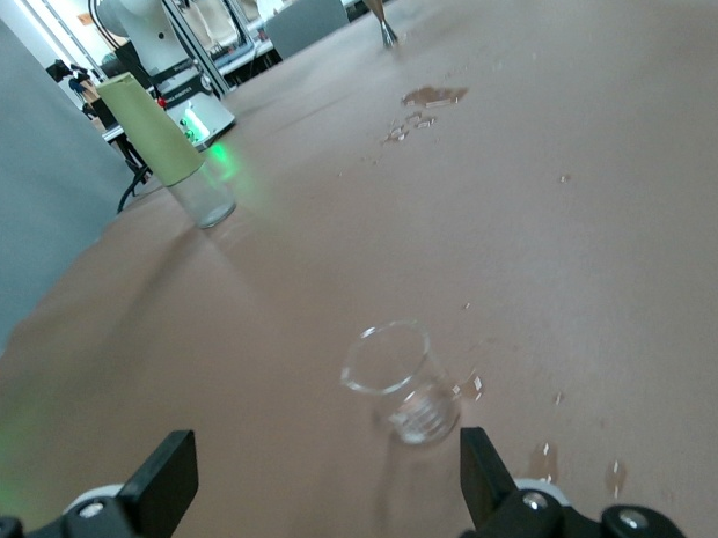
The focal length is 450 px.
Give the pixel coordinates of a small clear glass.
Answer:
(401, 392)

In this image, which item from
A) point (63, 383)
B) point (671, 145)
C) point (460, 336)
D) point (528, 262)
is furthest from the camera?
point (63, 383)

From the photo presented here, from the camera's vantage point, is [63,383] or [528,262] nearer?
[528,262]

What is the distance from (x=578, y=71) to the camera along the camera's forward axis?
52.0cm

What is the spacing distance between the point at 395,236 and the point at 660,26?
40.3 centimetres

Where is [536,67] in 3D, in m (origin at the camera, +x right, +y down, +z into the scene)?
(0.232, -0.263, 0.581)

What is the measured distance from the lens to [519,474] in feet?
0.74

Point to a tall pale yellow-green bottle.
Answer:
(169, 149)

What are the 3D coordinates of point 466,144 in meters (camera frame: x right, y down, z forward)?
(0.123, -0.144, 0.515)

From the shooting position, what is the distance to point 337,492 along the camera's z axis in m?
0.26

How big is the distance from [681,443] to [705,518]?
0.104 ft

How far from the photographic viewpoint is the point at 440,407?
10.81 inches

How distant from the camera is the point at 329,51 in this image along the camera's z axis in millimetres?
1411

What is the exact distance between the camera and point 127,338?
0.55m

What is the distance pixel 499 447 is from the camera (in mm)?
240

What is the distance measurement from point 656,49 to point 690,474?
0.47m

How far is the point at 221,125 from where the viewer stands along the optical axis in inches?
46.06

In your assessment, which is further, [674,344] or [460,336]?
[460,336]

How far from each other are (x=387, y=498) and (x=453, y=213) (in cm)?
26.2
